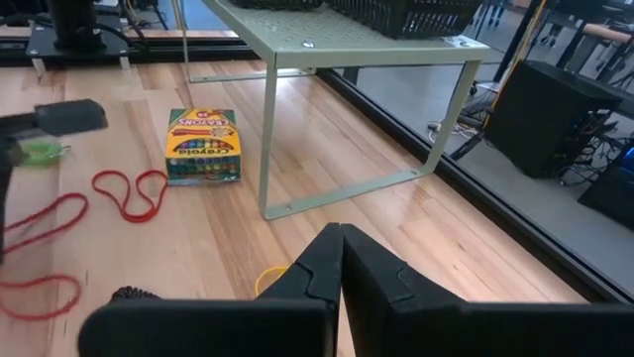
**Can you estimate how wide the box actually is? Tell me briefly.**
roughly 0.072 m

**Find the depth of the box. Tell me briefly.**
I'd say 0.317 m.

